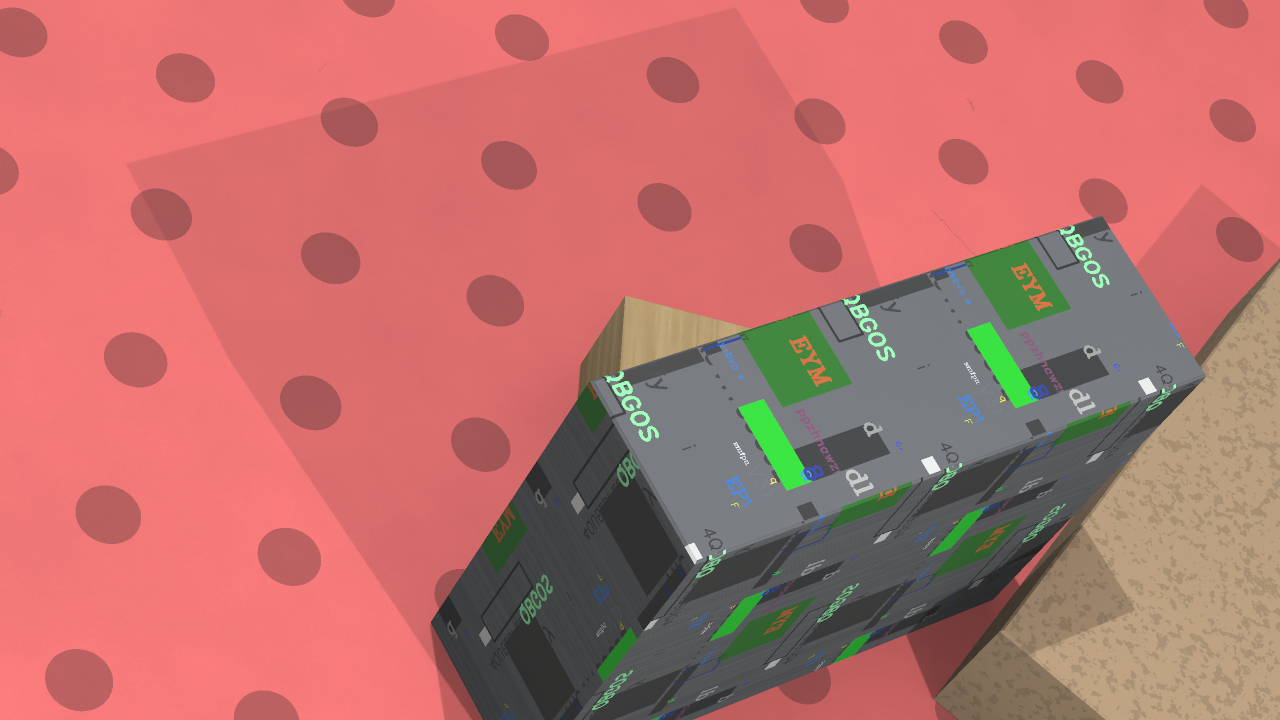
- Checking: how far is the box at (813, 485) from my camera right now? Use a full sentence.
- The camera is separated from the box at (813, 485) by 34.1 inches.
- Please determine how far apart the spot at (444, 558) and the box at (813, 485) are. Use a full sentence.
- The distance of the spot at (444, 558) from the box at (813, 485) is about 6.4 inches.
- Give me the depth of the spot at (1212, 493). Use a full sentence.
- The z-distance from the camera to the spot at (1212, 493) is 41.1 inches.
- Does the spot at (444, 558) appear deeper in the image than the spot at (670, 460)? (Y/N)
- Y.
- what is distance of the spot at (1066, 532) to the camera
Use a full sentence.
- The depth of the spot at (1066, 532) is 41.4 inches.
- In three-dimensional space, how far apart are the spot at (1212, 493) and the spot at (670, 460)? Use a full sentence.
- The Euclidean distance from the spot at (1212, 493) to the spot at (670, 460) measures 10.3 inches.
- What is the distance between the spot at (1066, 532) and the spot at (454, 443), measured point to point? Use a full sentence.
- The estimated distance from the spot at (454, 443) to the spot at (1066, 532) is 8.1 inches.
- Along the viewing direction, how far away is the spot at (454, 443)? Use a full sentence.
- The spot at (454, 443) lies at roughly 39.8 inches from the camera.
